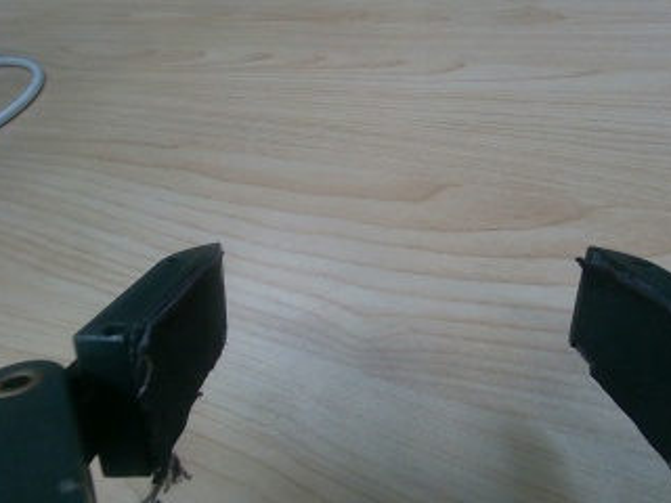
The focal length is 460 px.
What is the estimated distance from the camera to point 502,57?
9.36 inches

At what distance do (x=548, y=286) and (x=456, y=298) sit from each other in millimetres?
29

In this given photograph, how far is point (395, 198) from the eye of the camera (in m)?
0.18

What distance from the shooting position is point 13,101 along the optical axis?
29.4 centimetres

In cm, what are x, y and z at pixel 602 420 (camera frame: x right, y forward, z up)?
(6.7, 11.1, -4.2)

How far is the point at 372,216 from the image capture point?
0.567 ft

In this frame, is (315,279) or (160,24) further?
(160,24)

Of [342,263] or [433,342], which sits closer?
[433,342]

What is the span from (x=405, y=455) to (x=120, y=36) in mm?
362

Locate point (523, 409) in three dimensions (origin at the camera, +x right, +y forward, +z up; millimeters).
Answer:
(49, 116, -41)

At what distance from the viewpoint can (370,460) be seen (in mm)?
114

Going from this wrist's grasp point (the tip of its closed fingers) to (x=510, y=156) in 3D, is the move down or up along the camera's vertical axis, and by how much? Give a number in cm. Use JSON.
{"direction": "up", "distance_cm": 4.6}

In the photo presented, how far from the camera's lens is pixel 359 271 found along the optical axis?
0.512 ft

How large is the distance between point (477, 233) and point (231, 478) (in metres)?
0.11

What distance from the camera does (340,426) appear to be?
12.1 centimetres

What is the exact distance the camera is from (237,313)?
152 millimetres

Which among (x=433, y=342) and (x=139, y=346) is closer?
(x=139, y=346)

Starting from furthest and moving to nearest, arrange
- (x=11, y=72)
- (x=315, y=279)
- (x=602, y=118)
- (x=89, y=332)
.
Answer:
1. (x=11, y=72)
2. (x=602, y=118)
3. (x=315, y=279)
4. (x=89, y=332)

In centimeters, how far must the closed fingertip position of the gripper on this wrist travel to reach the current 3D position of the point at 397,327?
3.2

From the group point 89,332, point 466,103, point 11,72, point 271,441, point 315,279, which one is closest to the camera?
point 89,332

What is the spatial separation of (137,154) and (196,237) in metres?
0.08

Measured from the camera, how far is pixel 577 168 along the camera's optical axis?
17.2 cm

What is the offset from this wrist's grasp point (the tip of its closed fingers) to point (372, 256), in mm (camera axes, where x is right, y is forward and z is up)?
(0, 48, 5)

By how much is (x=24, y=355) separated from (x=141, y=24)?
29.7cm

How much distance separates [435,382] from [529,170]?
98 millimetres

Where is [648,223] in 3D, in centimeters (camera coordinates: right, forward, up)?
(10.6, 14.9, 1.0)

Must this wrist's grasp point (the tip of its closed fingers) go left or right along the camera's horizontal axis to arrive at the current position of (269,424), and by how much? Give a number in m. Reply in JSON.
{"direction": "left", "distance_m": 0.031}
